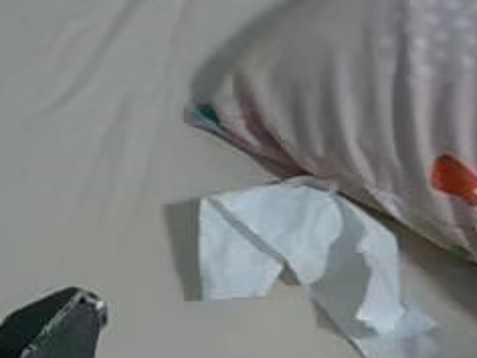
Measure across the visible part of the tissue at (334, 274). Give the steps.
Physical size ≈ 13.3 cm
Edges: (198, 212), (435, 321)
Size in the image = √((435 − 198)² + (321 − 212)²) = 261 px
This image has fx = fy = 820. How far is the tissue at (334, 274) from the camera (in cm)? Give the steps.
Distance = focal length × physical size ÷ size in the image = 820 × 13.3 ÷ 261 = 41.8 cm
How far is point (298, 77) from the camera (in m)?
0.44
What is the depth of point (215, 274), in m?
0.41
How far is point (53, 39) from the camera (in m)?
0.48
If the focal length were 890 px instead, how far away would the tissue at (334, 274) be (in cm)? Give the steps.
Distance = focal length × physical size ÷ size in the image = 890 × 13.3 ÷ 261 = 45.4 cm
